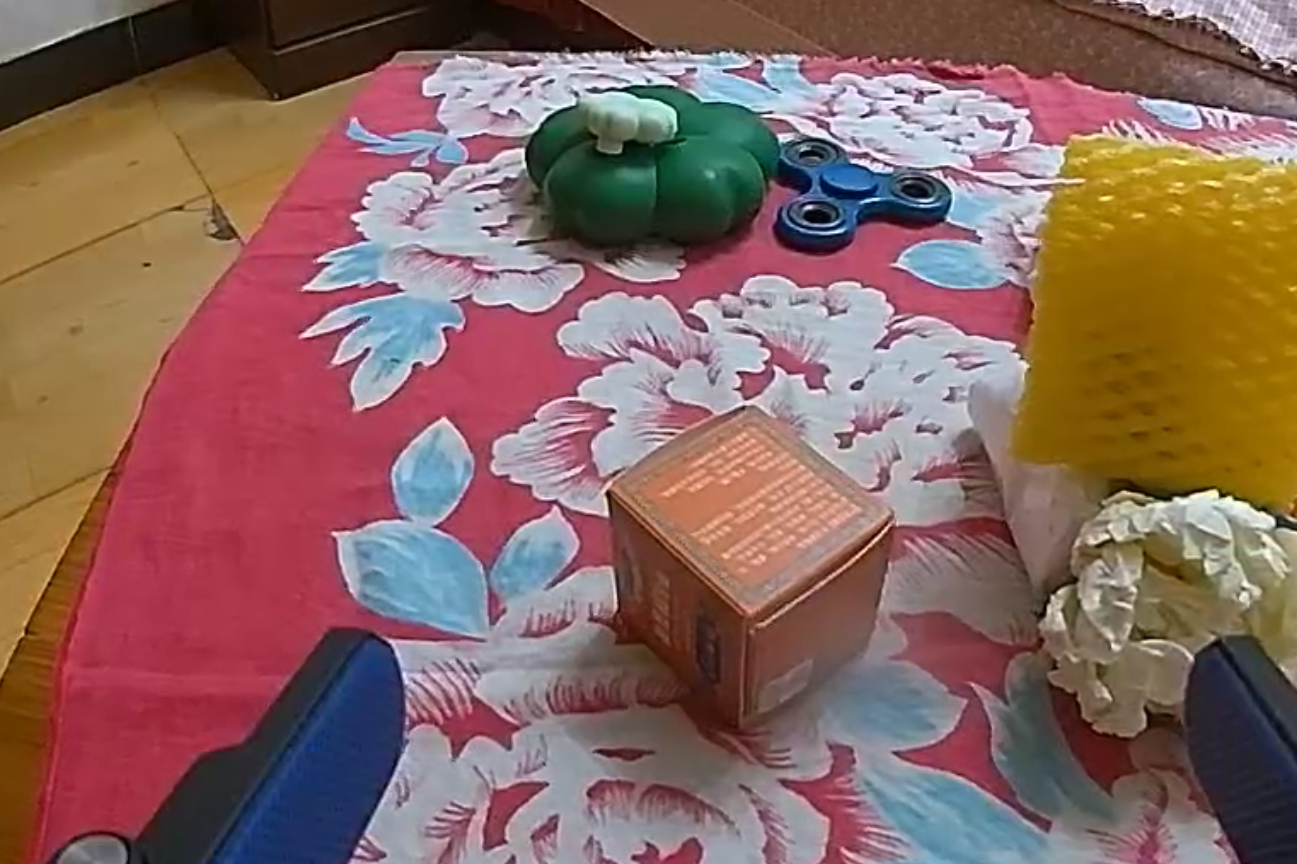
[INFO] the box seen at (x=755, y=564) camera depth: 0.208 meters
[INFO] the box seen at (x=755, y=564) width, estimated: 0.065 meters
